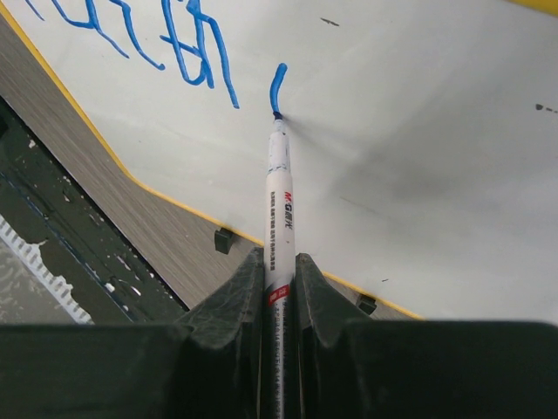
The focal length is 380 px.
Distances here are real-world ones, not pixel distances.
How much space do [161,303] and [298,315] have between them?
1.152 feet

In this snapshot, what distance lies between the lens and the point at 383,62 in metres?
0.117

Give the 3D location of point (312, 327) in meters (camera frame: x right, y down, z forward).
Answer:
(0.007, 0.023, 0.074)

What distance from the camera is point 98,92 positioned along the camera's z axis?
23.1cm

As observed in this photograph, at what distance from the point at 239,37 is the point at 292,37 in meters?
0.023

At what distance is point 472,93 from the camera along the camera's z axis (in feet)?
0.365

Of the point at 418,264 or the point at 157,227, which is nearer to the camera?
the point at 418,264

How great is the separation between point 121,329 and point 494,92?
0.376 feet

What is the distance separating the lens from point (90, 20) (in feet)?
0.552

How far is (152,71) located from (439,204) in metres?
0.148

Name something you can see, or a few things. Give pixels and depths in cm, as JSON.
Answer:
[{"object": "short blue stroke", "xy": [276, 83], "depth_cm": 14.8}, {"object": "blue lettering", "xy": [183, 49], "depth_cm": 15.7}, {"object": "whiteboard", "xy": [464, 175], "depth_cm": 14.2}, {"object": "white marker", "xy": [279, 205], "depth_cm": 13.0}]

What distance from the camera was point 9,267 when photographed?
46.1 centimetres

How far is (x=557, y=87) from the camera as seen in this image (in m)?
0.097

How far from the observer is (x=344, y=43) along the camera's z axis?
117 mm

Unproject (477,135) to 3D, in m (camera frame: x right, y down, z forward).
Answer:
(0.066, -0.024, 0.123)

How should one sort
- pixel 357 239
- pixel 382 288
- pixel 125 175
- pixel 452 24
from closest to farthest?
1. pixel 452 24
2. pixel 357 239
3. pixel 382 288
4. pixel 125 175

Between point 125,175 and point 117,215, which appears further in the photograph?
point 117,215

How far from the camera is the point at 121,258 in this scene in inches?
16.41
